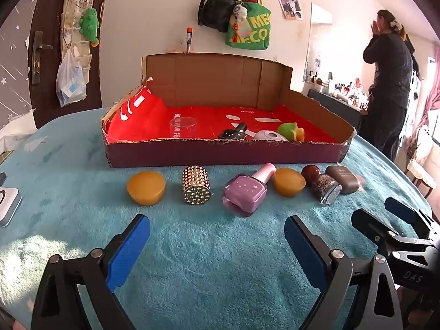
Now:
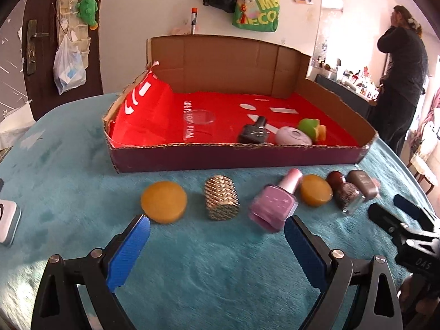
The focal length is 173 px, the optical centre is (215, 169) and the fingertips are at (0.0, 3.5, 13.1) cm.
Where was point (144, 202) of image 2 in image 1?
[129, 187]
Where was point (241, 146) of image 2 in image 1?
[214, 141]
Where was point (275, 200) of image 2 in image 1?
[244, 185]
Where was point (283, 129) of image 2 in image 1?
[260, 132]
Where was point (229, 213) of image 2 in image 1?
[202, 197]
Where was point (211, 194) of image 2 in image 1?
[186, 179]
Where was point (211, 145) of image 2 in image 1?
[188, 140]
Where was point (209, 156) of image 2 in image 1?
[188, 151]
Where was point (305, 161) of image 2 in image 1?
[281, 158]
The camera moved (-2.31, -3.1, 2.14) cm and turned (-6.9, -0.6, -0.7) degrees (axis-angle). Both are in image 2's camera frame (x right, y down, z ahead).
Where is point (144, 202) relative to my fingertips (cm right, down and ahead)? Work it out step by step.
In image 1: (129, 187)
Lens distortion: small
Corrected for the turn = (129, 187) rotated by (6.9, 0.6, 0.7) degrees = (132, 165)
Disparity in y = 165 - 202 = -37 px
Pixels from centre = 165 - 169 = -4 px
Depth = (focal length * move down - pixels from centre * move ahead) / disparity = (173 * (-3.1) - (-4) * 2.14) / (-37) = (-536.3 - (-8.56)) / (-37) = -527.74 / (-37) = 14.3 cm
Right of the camera ~ -6.3 cm
Down from the camera ~ 3.0 cm
From the fingertips = (right, down, depth) - fingertips = (-6.3, 3.0, 14.3) - (0.0, 3.5, 13.1) = (-6.3, -0.5, 1.2) cm
Between the fingers? no
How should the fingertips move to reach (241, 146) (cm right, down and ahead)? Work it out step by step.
In image 1: (214, 141)
Lens distortion: small
Corrected for the turn = (214, 141) rotated by (6.9, 0.6, 0.7) degrees = (216, 119)
Disparity in y = 119 - 146 = -27 px
Pixels from centre = 119 - 169 = -50 px
Depth = (focal length * move down - pixels from centre * move ahead) / disparity = (173 * (-3.1) - (-50) * 2.14) / (-27) = (-536.3 - (-107)) / (-27) = -429.3 / (-27) = 15.9 cm
Right of the camera = (x - centre x) * depth / focal length = (241 - 215) * 15.9 / 173 = 2.4 cm
Down from the camera = (y - centre y) * depth / focal length = (146 - 169) * 15.9 / 173 = -2.1 cm
From the fingertips = (right, down, depth) - fingertips = (2.4, -2.1, 15.9) - (0.0, 3.5, 13.1) = (2.4, -5.6, 2.8) cm
Between the fingers? no
